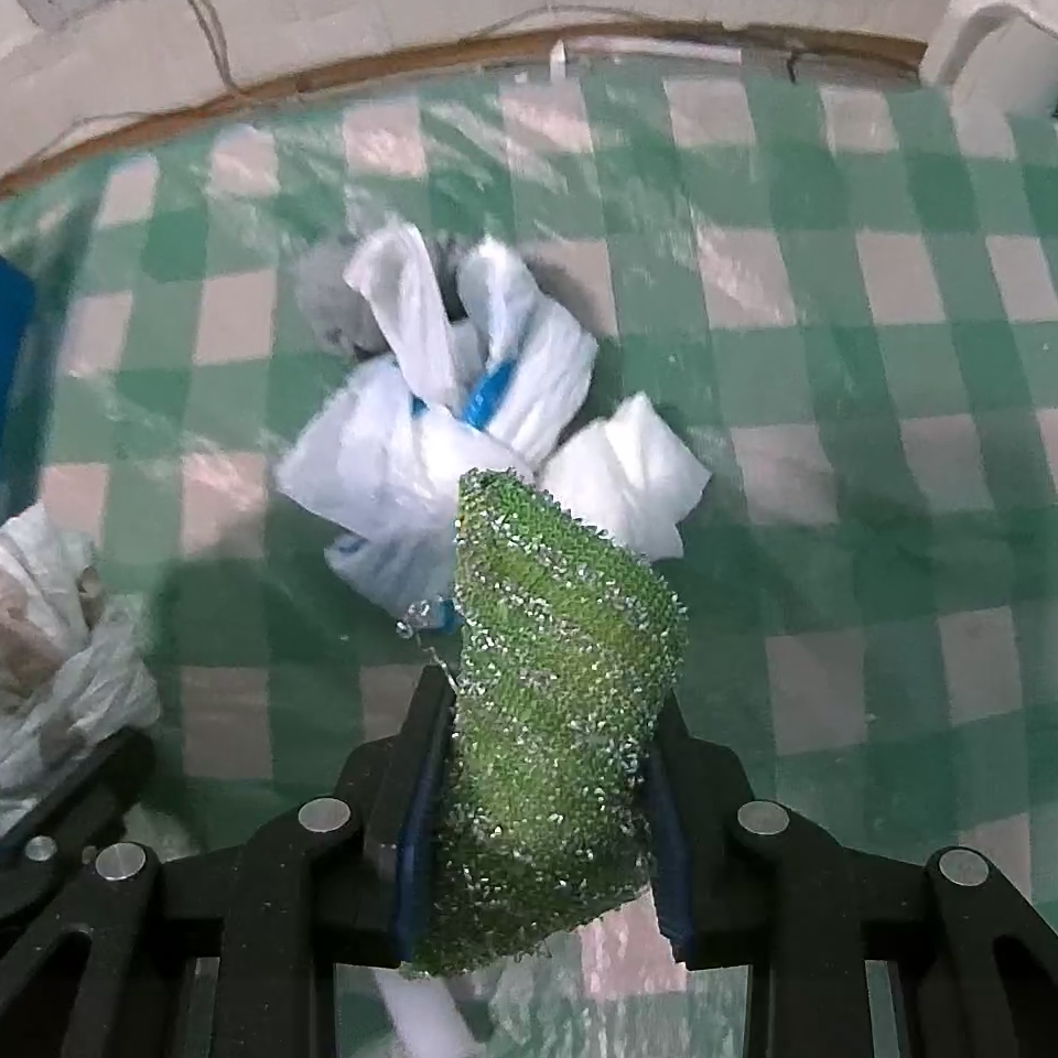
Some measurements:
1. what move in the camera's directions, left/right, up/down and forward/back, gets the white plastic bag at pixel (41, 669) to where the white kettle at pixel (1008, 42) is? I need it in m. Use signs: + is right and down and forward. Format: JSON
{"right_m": 0.560, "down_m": -0.490, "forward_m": 0.290}
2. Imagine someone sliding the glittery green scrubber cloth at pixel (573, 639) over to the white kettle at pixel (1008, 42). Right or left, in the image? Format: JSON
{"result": "right"}
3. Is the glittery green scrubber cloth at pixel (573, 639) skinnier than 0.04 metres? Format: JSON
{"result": true}
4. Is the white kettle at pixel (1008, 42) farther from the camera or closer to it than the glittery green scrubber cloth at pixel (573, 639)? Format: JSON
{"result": "farther"}
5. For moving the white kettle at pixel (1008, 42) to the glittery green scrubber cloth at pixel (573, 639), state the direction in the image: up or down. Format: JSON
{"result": "down"}
